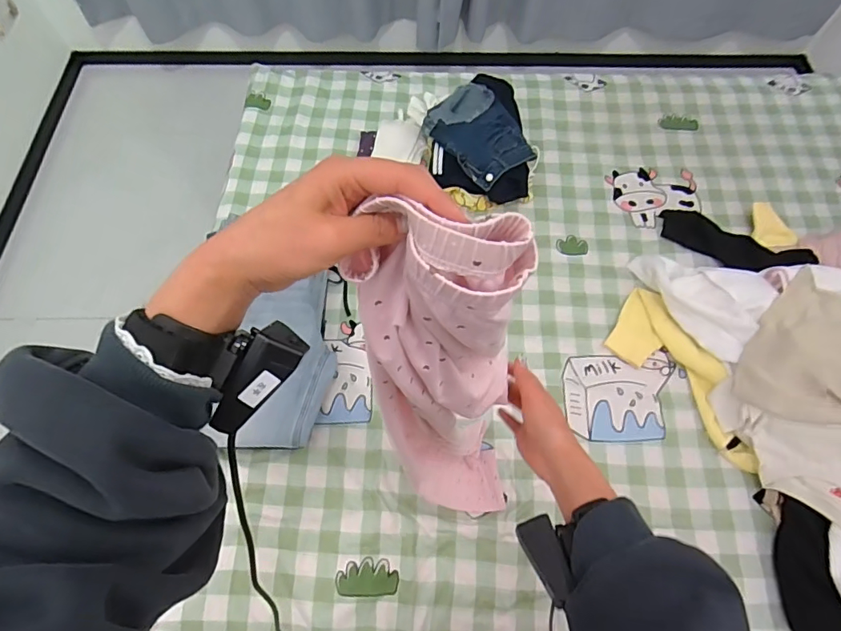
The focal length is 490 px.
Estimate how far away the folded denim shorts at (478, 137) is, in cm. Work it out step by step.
Opposite edges: (457, 88), (527, 164)
Real size ≈ 26.9 cm
Apparent size = √((527 - 457)² + (164 - 88)²) = 103 px
Depth = focal length × real size / apparent size = 490 × 26.9 / 103 = 128.0 cm
